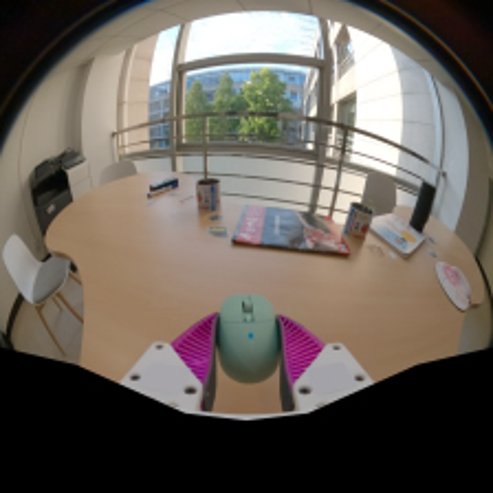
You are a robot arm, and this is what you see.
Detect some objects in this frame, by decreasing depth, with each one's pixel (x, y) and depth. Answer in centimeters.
1. white chair: [117, 170], 122.9 cm
2. white chair: [379, 192], 116.9 cm
3. printed mug: [207, 192], 53.3 cm
4. printed mug: [359, 216], 43.1 cm

